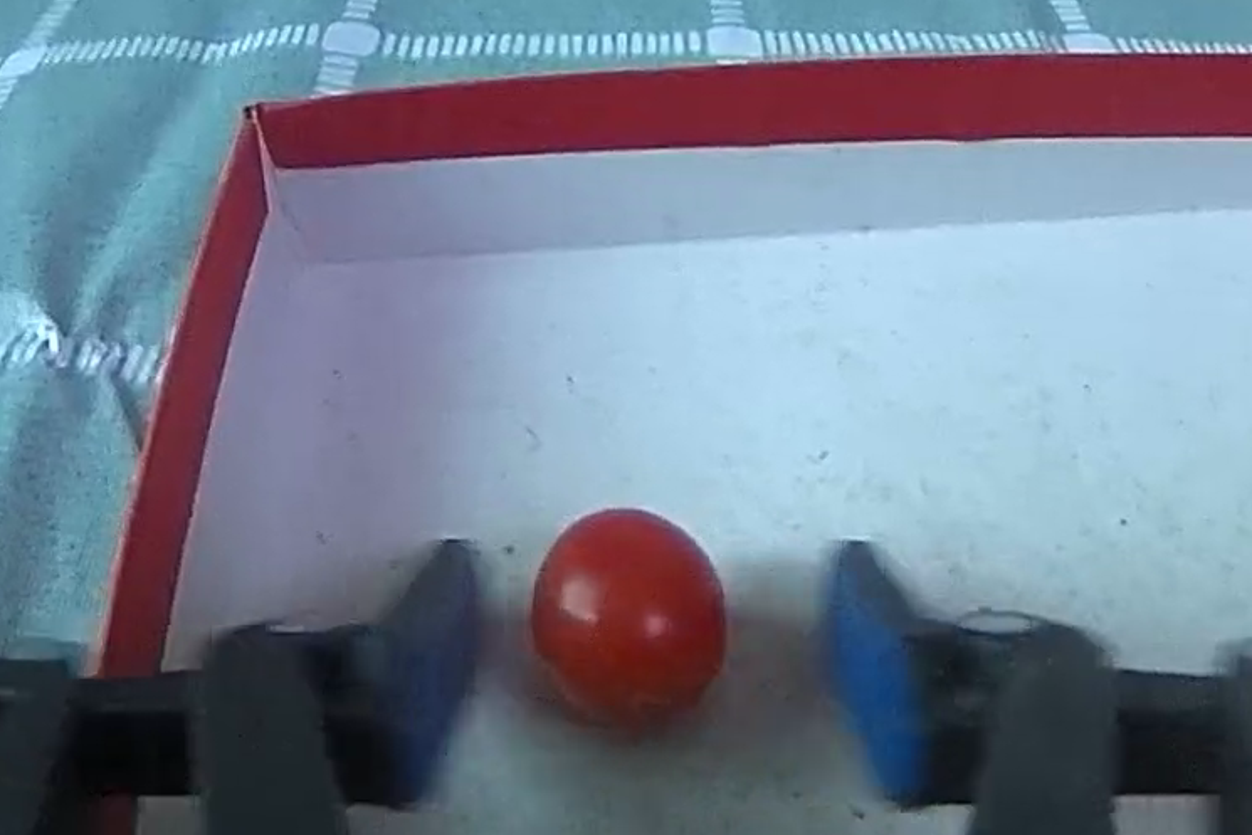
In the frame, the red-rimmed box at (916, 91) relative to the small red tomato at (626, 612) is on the right.
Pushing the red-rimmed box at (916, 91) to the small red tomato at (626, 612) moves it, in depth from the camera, closer
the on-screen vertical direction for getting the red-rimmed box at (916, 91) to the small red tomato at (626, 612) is down
